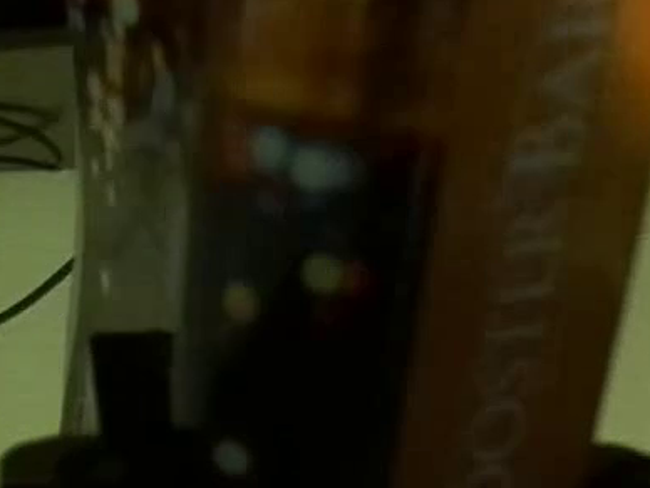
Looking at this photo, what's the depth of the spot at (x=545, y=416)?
Approx. 12.7 centimeters.
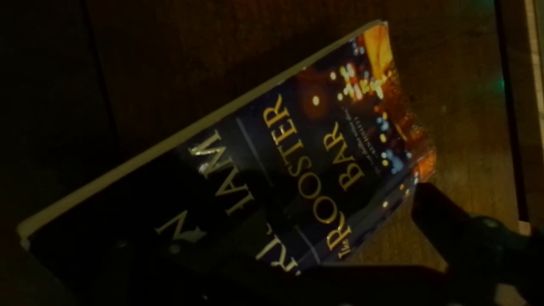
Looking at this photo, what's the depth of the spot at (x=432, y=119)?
Approx. 24.5 centimeters.
